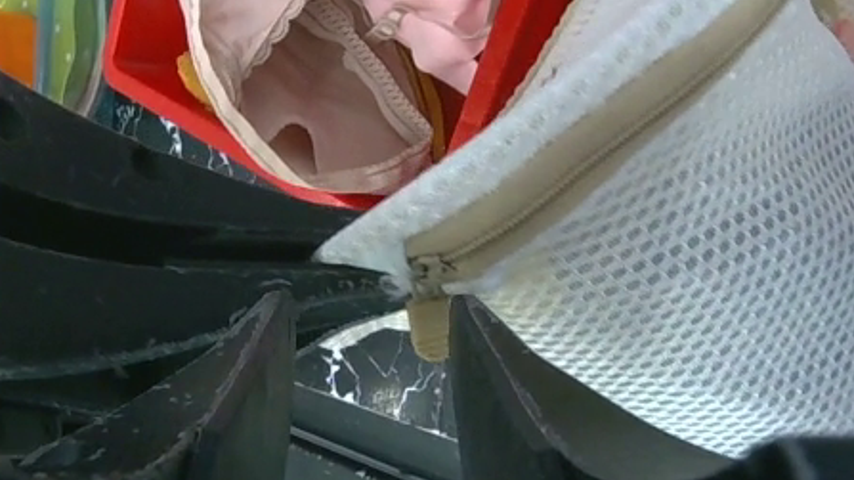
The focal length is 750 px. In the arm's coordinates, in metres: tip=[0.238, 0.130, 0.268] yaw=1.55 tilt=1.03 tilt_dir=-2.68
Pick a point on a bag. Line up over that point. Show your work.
Bag: at (684, 213)
Where the gripper would land: (406, 294)
Error right in the picture ≈ 0.048 m
Error up in the picture ≈ 0.017 m
Picture right, in the arm's axes = (cos(yaw), sin(yaw)) = (cos(1.55), sin(1.55)) = (0.021, 1.000)
Picture up, in the arm's axes = (-sin(yaw), cos(yaw)) = (-1.000, 0.021)
Move = error right × picture right + error up × picture up = 0.048 × (0.021, 1.000) + 0.017 × (-1.000, 0.021) = (-0.016, 0.048) m
Goal = tip + move = (0.238, 0.130) + (-0.016, 0.048) = (0.222, 0.178) m
Length of the move = √((-0.016)² + 0.048²) = 0.051 m
Already lined up (within 0.02 m)? 0.051 ≥ 0.02, so no
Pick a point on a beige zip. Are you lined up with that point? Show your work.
Beige zip: at (579, 161)
Where the gripper would land: (406, 294)
Error right in the picture ≈ 0.037 m
Error up in the picture ≈ 0.027 m
Picture right, in the arm's axes = (cos(yaw), sin(yaw)) = (cos(1.55), sin(1.55)) = (0.021, 1.000)
Picture up, in the arm's axes = (-sin(yaw), cos(yaw)) = (-1.000, 0.021)
Move = error right × picture right + error up × picture up = 0.037 × (0.021, 1.000) + 0.027 × (-1.000, 0.021) = (-0.026, 0.038) m
Goal = tip + move = (0.238, 0.130) + (-0.026, 0.038) = (0.212, 0.168) m
Length of the move = √((-0.026)² + 0.038²) = 0.046 m
Lined up (within 0.02 m)? 0.046 ≥ 0.02, so no
